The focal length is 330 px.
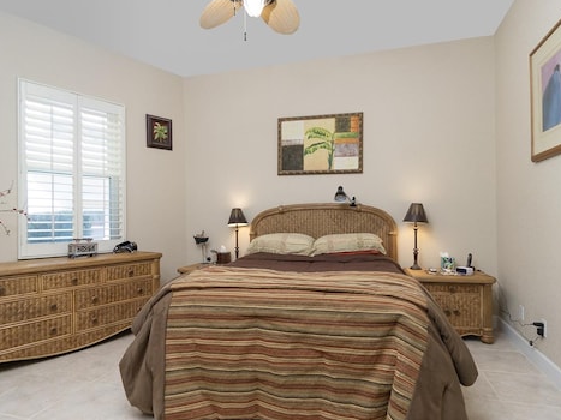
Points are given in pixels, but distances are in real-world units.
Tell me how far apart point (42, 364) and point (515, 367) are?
3.58 meters

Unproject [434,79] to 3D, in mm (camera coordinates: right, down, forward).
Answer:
(1650, -1394, 3547)

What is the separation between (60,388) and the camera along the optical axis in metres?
2.22

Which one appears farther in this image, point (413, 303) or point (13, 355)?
point (13, 355)

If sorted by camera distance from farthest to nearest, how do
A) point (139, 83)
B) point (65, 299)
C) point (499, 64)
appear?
point (139, 83), point (499, 64), point (65, 299)

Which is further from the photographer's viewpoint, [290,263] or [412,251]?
[412,251]

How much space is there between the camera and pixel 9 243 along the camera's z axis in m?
2.88

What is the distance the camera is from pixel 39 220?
3054 millimetres

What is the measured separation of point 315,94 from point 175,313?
10.0 ft

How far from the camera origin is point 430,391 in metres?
1.42

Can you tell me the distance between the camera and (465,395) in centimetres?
205

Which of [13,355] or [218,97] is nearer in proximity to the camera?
[13,355]

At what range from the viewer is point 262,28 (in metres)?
3.19

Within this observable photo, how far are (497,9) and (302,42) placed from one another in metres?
1.78

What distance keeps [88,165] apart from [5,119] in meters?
0.73

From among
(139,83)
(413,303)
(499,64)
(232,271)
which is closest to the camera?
(413,303)

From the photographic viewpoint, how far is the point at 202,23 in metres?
2.22

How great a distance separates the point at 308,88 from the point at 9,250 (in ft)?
11.1

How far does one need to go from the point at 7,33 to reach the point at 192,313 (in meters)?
2.97

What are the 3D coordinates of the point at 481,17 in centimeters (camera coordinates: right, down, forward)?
(184, -177, 304)

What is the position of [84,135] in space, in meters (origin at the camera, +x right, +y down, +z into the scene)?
(-1.97, -0.76, 3.41)

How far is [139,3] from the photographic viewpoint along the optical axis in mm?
2737

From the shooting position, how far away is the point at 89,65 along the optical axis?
3.45 metres
